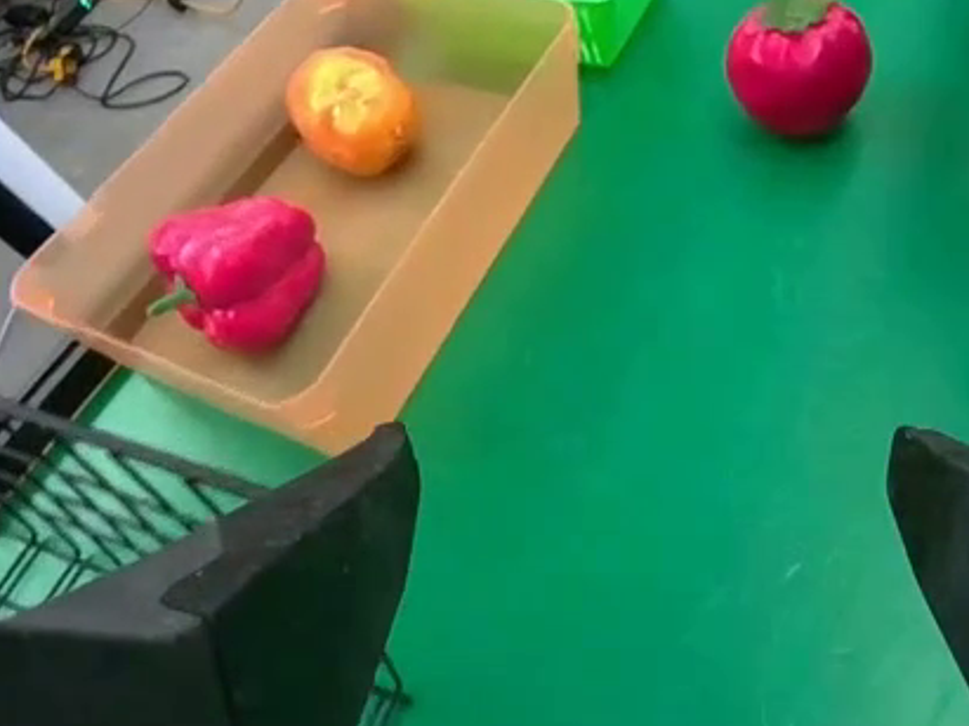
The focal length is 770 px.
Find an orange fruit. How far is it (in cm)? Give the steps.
Pixel: (352, 107)
Edges: (309, 55), (396, 164)
Span in the image = sqrt((396 - 309)^2 + (164 - 55)^2) = 139 px
Real span ≈ 7.5 cm
Depth = focal length * real span / span in the image = 770 * 7.5 / 139 = 41.5 cm
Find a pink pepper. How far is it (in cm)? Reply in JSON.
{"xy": [234, 269], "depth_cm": 34.4}
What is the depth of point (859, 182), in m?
0.376
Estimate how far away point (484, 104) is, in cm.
46.0
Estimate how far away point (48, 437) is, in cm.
37.7
